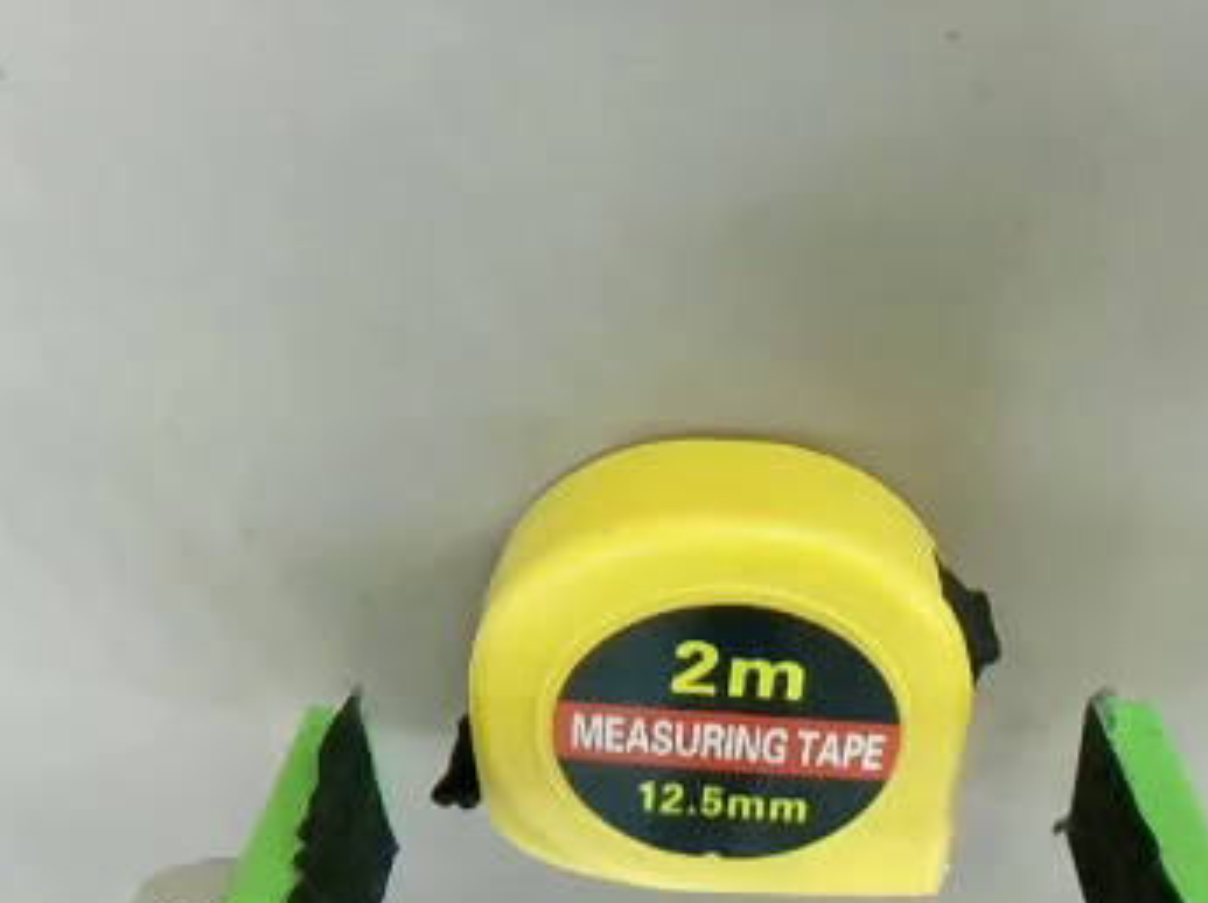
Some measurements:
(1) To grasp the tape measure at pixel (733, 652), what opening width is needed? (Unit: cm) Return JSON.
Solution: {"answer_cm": 5.5}
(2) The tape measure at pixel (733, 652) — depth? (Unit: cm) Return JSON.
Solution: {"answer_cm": 13.4}
